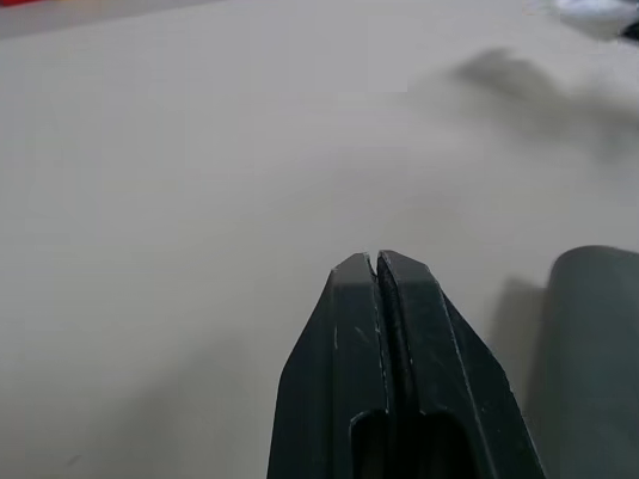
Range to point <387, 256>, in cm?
Roughly 8.6 cm.

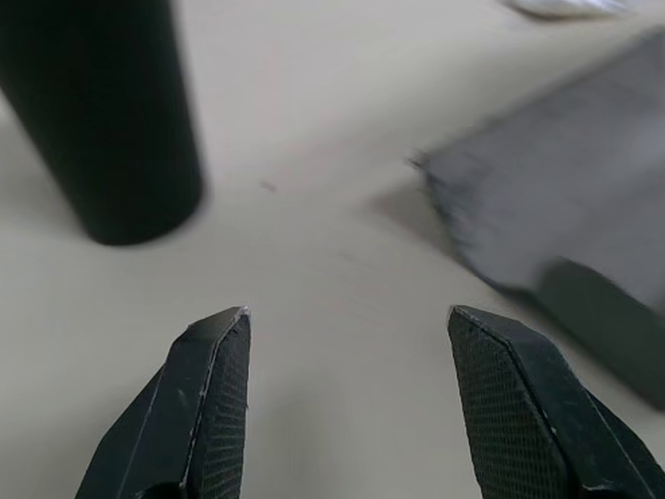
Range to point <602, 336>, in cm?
Roughly 16.0 cm.

